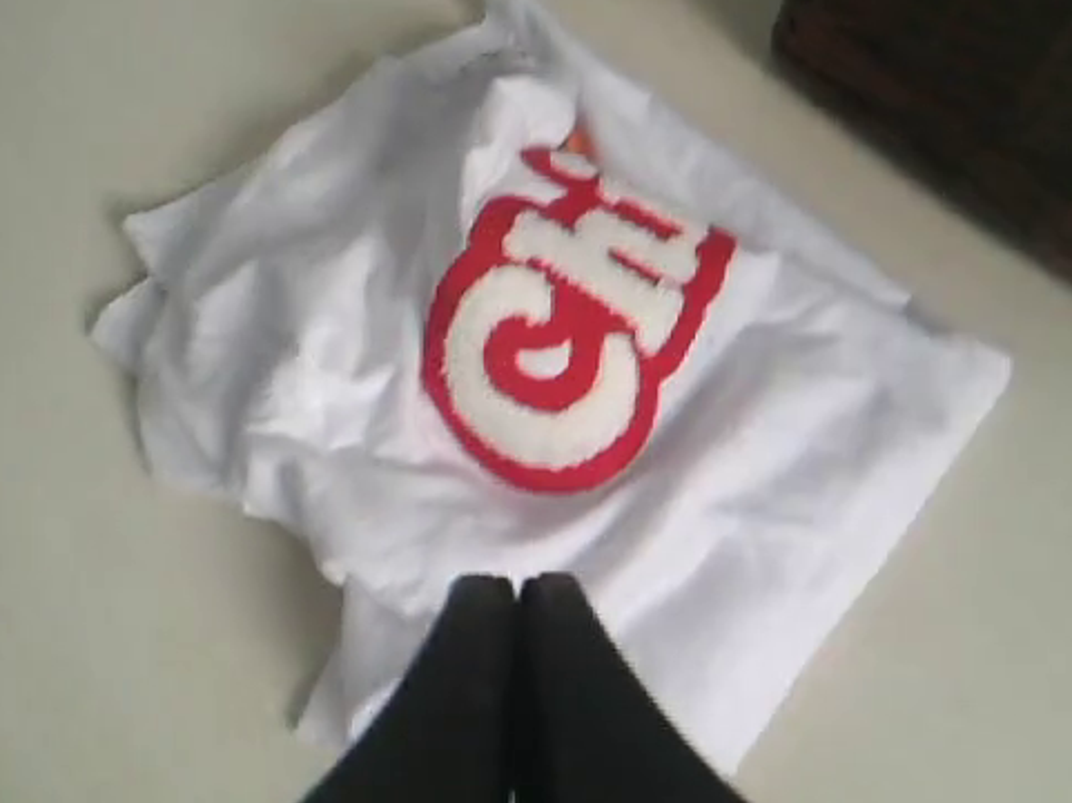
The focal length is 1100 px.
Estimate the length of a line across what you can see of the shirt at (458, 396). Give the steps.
Real span ≈ 29.9 cm
Edges: (188, 194), (809, 660)
Span in pixels = √((809 - 188)² + (660 - 194)²) = 776 px
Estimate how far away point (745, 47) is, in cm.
50.0
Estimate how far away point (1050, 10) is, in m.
0.355
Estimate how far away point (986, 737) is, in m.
0.360
